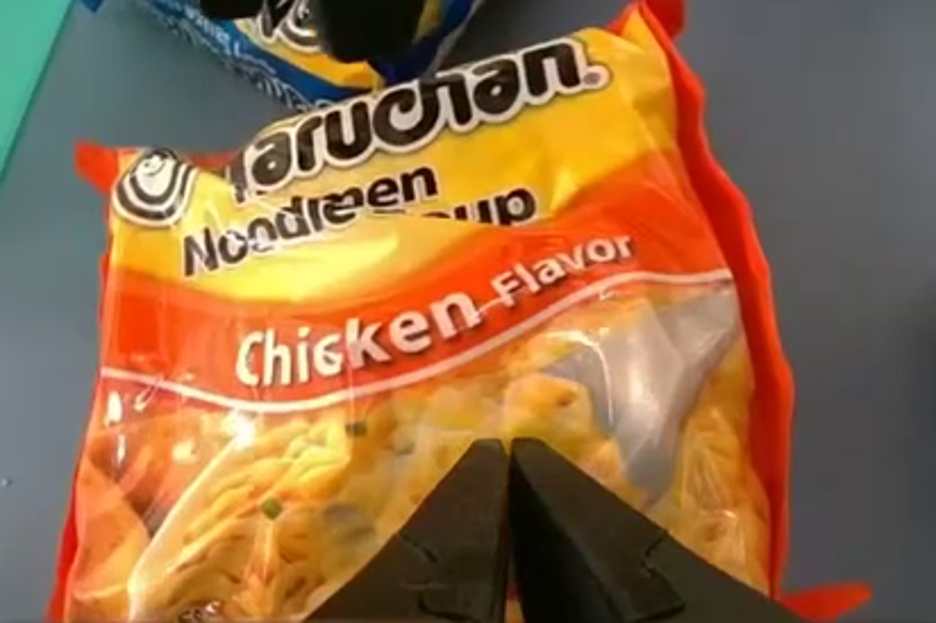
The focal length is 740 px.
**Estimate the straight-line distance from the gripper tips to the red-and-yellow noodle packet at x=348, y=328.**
1.3 inches

